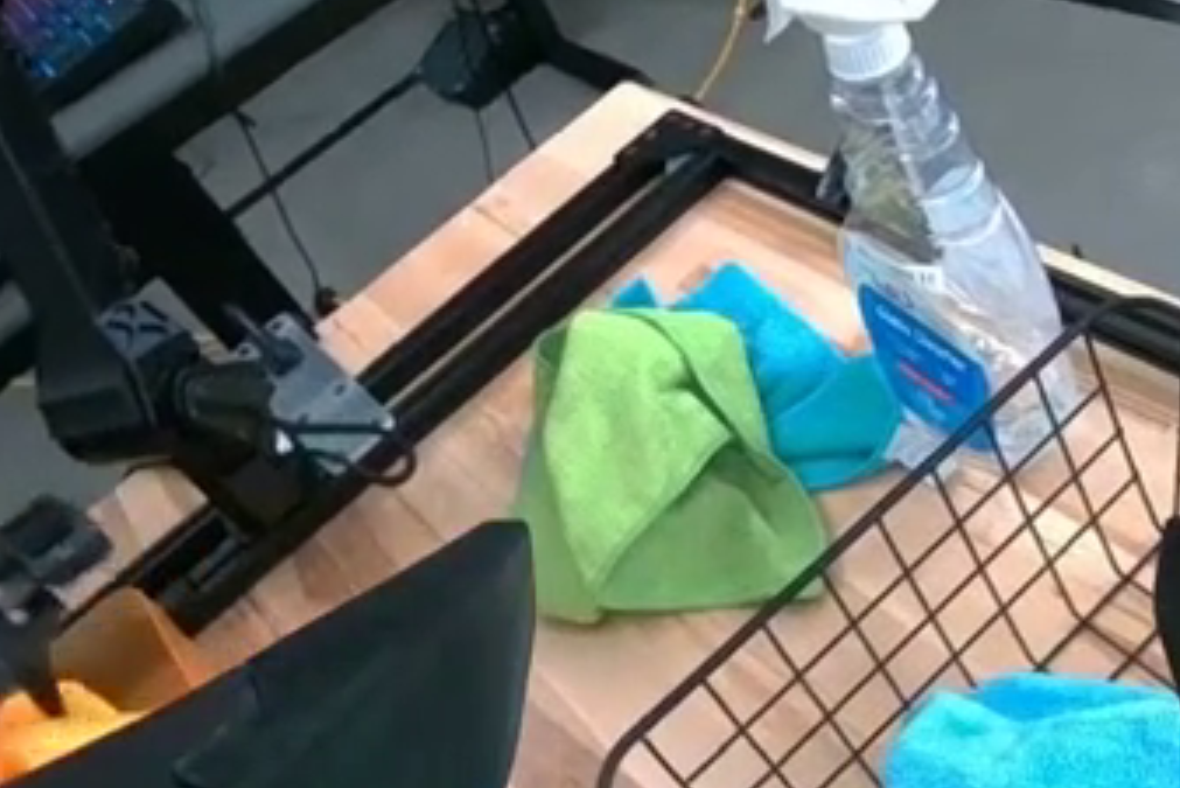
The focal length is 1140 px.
The straight-line distance between the blue towel seen at <828, 404> and the green towel seen at <674, 516> is 4.1 in.
The z-distance from the camera to the green towel seen at <674, 516> is 22.5 in.
The width across the green towel seen at <674, 516> works out to 5.2 in.
In this image, the depth of the blue towel seen at <828, 404> is roughly 23.9 in.
